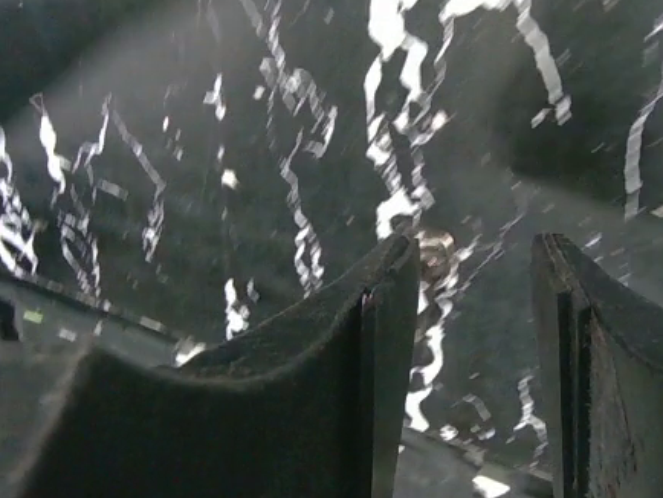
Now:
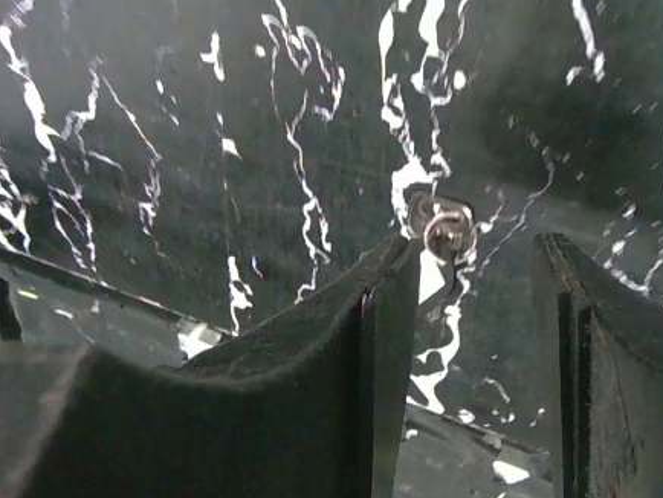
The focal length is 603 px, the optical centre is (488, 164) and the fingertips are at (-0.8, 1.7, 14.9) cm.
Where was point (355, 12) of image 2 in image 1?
[344, 60]
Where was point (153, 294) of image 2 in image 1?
[154, 316]
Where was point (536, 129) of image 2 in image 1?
[510, 165]
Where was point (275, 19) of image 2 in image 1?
[272, 64]
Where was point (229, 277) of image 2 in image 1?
[227, 300]
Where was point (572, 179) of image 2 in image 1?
[542, 211]
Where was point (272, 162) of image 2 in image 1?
[268, 194]
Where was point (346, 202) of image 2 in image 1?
[335, 231]
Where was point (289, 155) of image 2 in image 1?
[283, 187]
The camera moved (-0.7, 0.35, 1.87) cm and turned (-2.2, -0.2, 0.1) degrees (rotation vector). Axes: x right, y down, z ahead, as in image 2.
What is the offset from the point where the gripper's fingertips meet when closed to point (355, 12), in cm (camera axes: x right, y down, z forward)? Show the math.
Match in image 1: (344, 60)
Lens distortion: small
Corrected for the turn = (344, 60) rotated by (2.2, 0.2, -0.1) degrees = (345, 36)
Shift in y = 36 − 12 = 24 px
Pixels from centre = 36 − 164 = -128 px
Depth = (focal length × move down − pixels from centre × move ahead) ÷ shift = (603 × 0.35 − (-128) × 1.87) ÷ 24 = (211.05 − (-239.36)) ÷ 24 = 450.41 ÷ 24 = 18.8 cm
Right of the camera = (x − centre x) × depth ÷ focal length = (355 − 488) × 18.8 ÷ 603 = -4.1 cm
Down from the camera = (y − centre y) × depth ÷ focal length = (12 − 164) × 18.8 ÷ 603 = -4.7 cm
From the fingertips = (right, down, depth) − fingertips = (-4.1, -4.7, 18.8) − (-0.8, 1.7, 14.9) = (-3.3, -6.4, 3.9) cm
If I closed now, would that point be between the fingertips? no
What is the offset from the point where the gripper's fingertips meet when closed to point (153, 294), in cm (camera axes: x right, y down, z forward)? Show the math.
Match in image 1: (154, 316)
Lens distortion: small
Corrected for the turn = (154, 316) rotated by (2.2, 0.2, -0.1) degrees = (160, 292)
Shift in x = 160 − 153 = 7 px, too small to triangulate
Depth ≈ 27.7 cm
Right of the camera ≈ -15.6 cm
Down from the camera ≈ 6.0 cm
From the fingertips = (right, down, depth) − fingertips = (-15.6, 6.0, 27.7) − (-0.8, 1.7, 14.9) = (-14.8, 4.3, 12.8) cm
If I closed now, would that point be between the fingertips? no
